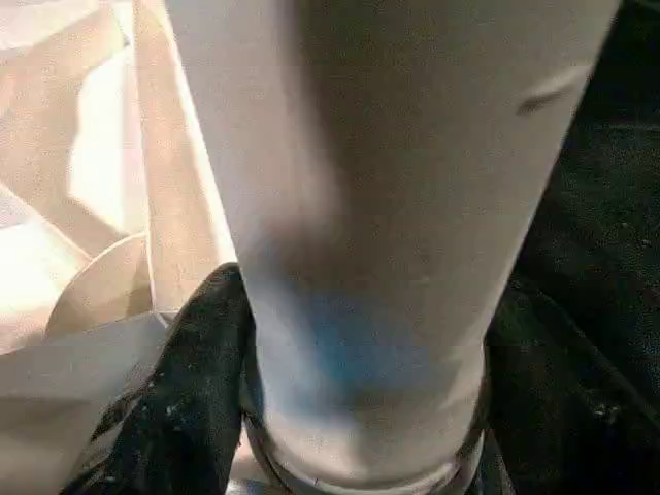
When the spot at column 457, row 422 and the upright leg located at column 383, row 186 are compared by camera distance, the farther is the spot at column 457, row 422.
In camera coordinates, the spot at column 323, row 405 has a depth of 7 cm.
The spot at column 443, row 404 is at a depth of 7 cm.
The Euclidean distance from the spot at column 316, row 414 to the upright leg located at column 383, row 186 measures 5 cm.
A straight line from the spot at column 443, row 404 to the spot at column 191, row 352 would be 4 cm long.
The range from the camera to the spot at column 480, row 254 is 5 cm.
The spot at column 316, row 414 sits 7 cm from the camera.
